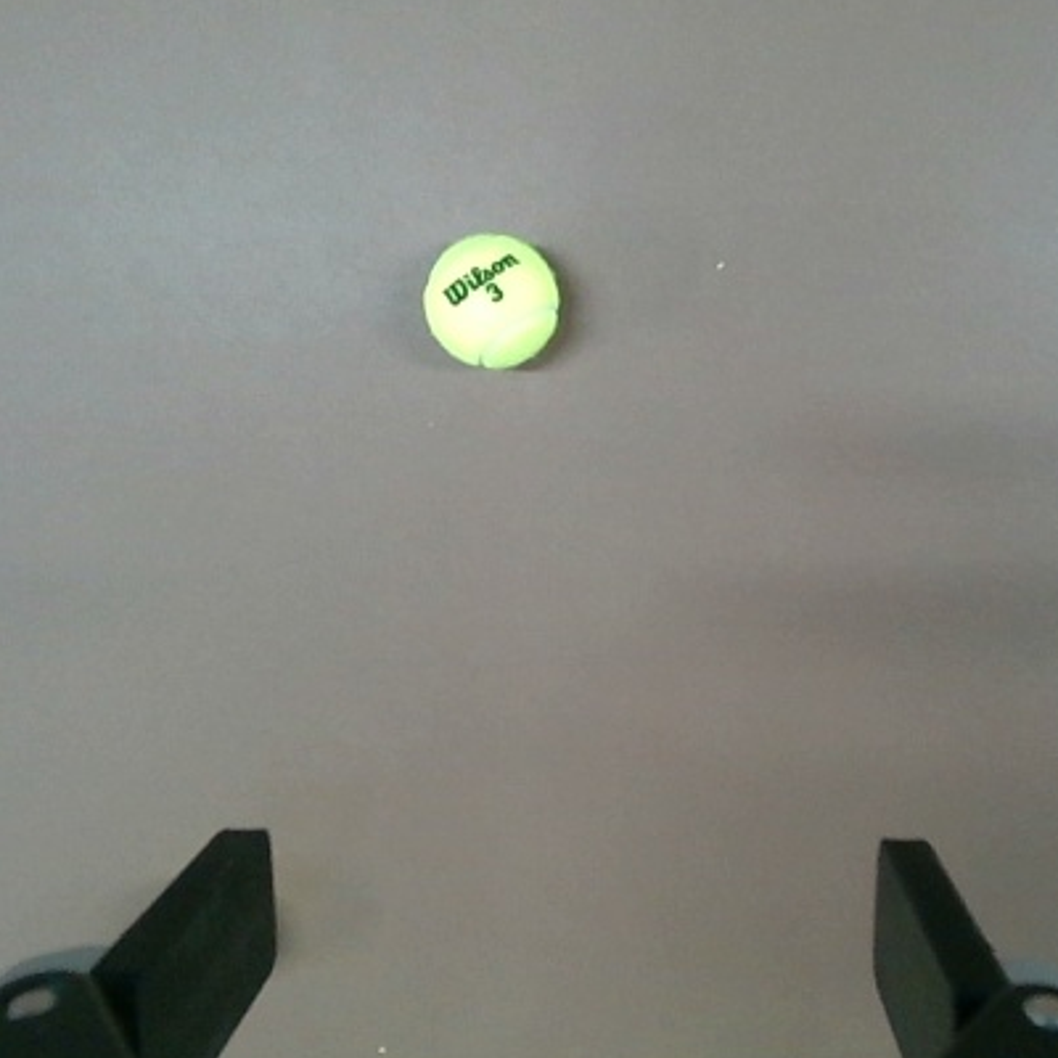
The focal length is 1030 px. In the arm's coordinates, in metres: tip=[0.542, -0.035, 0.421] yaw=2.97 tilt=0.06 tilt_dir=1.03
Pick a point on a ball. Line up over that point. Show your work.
Ball: at (490, 300)
Spot straight below the gripper: (638, 512)
Offset right in the image ≈ -0.069 m
Offset up in the image ≈ 0.117 m
Image right, in the arm's axes = (cos(yaw), sin(yaw)) = (cos(2.97), sin(2.97)) = (-0.985, 0.171)
Image up, in the arm's axes = (-sin(yaw), cos(yaw)) = (-0.171, -0.985)
Move = offset right · image right + offset up · image up = -0.069 · (-0.985, 0.171) + 0.117 · (-0.171, -0.985) = (0.048, -0.127) m
Goal = tip + move = (0.542, -0.035) + (0.048, -0.127) = (0.590, -0.162) m
Length of the move = √(0.048² + (-0.127)²) = 0.136 m
Lined up to begin with (within 0.02 m)? 0.136 ≥ 0.02, so no
